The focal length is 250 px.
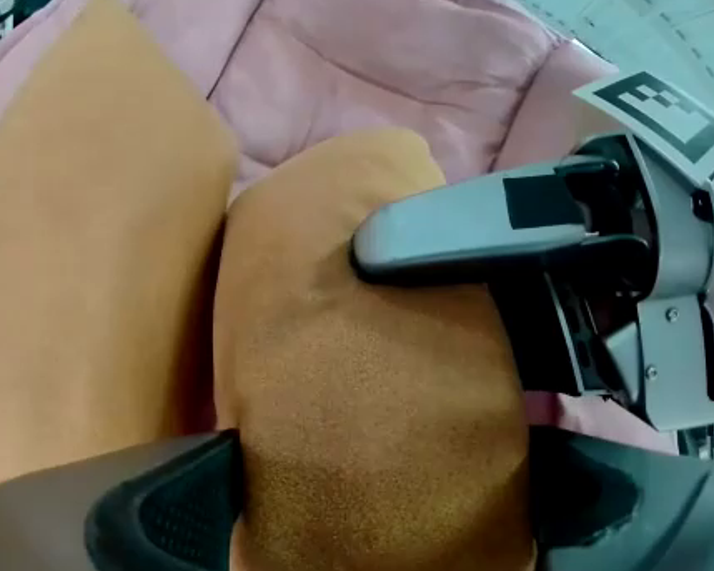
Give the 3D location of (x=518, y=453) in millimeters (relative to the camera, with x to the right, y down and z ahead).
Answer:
(46, 48, 54)

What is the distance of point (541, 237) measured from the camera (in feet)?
0.27

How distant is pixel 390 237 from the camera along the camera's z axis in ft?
0.33

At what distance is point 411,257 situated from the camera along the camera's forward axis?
9.6cm

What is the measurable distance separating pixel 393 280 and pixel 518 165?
0.872 feet

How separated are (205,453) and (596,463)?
0.10 m

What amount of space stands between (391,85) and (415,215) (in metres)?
0.27

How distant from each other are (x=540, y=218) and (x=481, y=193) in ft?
0.08

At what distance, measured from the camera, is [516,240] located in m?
0.08

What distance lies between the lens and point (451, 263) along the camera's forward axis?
0.306ft

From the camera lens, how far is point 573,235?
7.6 cm

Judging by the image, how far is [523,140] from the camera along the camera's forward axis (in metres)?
0.25

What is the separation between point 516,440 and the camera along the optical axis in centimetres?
5.7

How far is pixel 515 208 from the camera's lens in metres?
0.09

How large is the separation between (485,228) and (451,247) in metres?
0.01

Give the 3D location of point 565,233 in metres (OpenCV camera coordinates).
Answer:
(0.079, -0.022, 0.077)

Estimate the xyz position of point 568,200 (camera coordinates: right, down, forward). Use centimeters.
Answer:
(8.3, -3.6, 7.9)
